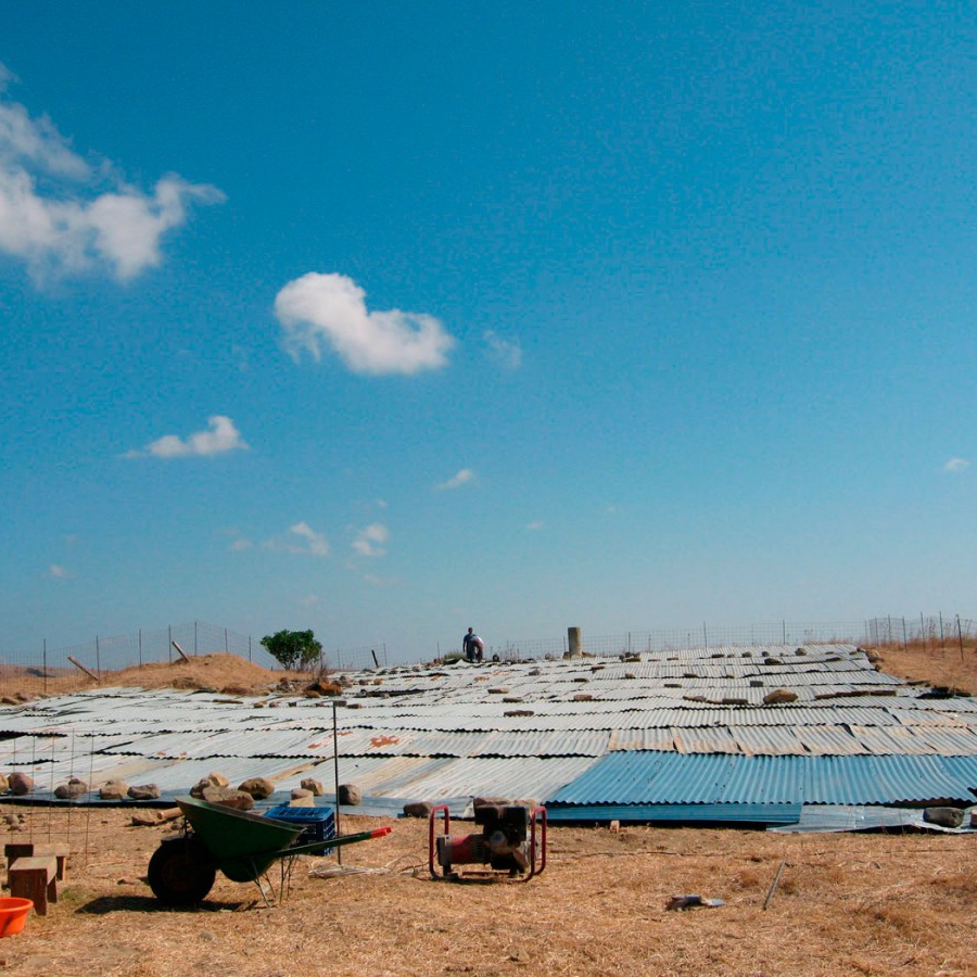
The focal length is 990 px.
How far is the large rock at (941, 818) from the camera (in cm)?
878.9
